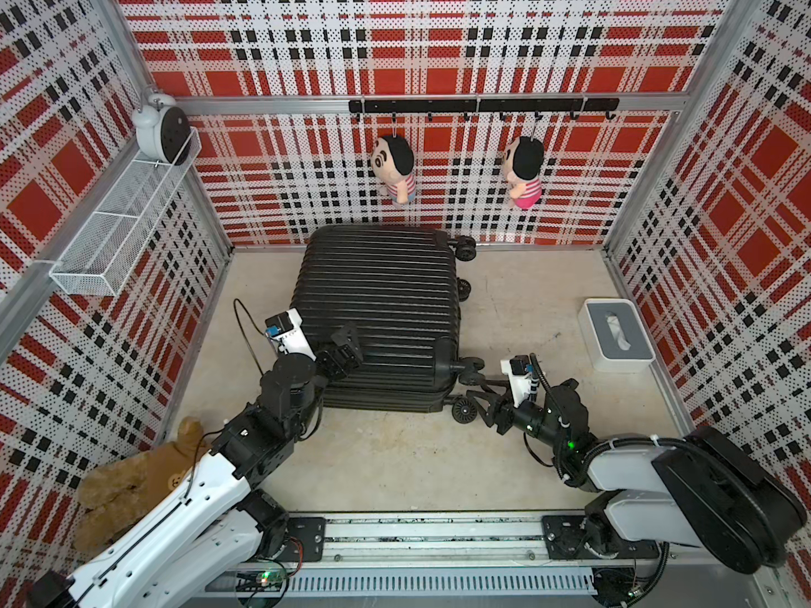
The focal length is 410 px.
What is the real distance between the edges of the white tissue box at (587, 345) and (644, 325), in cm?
16.0
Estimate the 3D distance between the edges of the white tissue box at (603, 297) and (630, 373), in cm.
19.6
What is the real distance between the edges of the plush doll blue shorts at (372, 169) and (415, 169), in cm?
10.5
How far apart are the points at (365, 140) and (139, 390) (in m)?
0.77
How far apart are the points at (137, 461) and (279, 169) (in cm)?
73.0
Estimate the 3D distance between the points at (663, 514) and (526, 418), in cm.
25.3
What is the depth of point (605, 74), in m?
0.88
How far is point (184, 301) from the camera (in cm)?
106.3
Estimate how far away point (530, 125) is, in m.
0.99
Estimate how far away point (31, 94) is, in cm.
62.8
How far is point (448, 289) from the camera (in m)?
0.87
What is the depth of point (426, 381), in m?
0.76
